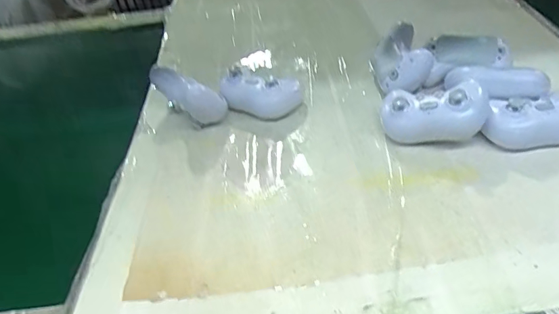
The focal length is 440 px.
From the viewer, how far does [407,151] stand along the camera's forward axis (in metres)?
0.502

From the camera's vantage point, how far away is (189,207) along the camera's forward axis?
0.478 metres

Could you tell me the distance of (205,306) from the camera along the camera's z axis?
1.235ft

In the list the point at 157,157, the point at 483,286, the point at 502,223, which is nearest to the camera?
the point at 483,286

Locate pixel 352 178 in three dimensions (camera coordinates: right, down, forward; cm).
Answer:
(7.8, 2.4, 47.9)

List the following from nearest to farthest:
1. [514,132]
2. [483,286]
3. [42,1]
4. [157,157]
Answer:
[483,286] < [514,132] < [157,157] < [42,1]

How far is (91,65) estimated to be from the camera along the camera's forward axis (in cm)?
71.8

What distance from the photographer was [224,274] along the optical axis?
0.397 m

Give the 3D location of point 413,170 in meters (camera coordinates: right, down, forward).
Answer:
(0.145, 0.014, 0.483)

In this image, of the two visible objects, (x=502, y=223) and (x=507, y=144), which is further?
(x=507, y=144)

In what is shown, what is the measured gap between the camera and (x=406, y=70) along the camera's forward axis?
539mm

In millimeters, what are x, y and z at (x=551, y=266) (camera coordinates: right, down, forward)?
(227, 92, 372)

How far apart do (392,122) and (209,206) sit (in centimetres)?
22.6

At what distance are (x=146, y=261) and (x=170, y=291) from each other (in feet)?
0.164

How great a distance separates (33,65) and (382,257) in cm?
75.1

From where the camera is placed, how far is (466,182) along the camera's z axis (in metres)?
0.463

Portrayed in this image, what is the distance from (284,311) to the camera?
0.368 meters

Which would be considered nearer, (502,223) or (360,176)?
(502,223)

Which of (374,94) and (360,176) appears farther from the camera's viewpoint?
(374,94)

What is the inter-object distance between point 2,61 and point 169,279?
756 millimetres

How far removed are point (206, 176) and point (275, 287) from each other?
0.179 meters

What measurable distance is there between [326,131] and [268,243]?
17.8 cm

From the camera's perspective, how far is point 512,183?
1.474 ft
